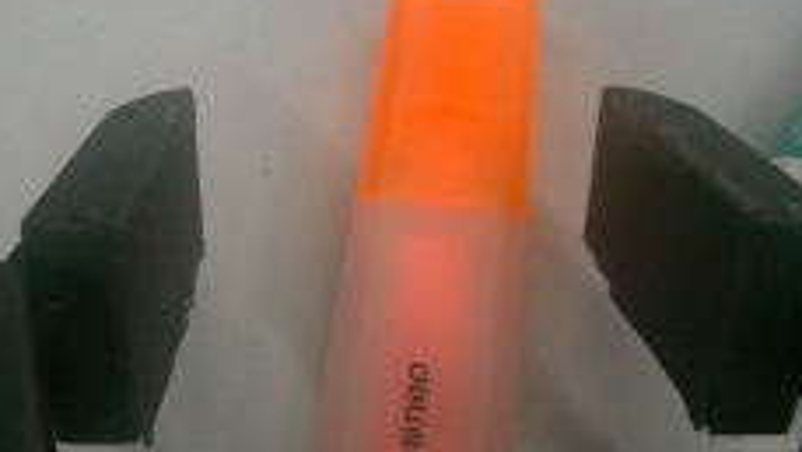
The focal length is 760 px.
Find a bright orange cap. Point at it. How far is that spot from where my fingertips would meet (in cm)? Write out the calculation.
Where the fingertips would meet: pixel (402, 194), depth ≈ 11.2 cm
Bright orange cap: pixel (453, 89), depth ≈ 11.1 cm
Forward = object depth − fingertip depth = 11.1 − 11.2 = -0.1 cm
Right of the fingertips ≈ 0.7 cm
Down from the fingertips ≈ -1.5 cm
Distance = √(forward² + right² + down²) = √((-0.1)² + 0.7² + (-1.5)²) = 1.7 cm
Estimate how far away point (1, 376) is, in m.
0.058
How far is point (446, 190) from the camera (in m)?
0.104
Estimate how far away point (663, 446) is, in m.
0.103
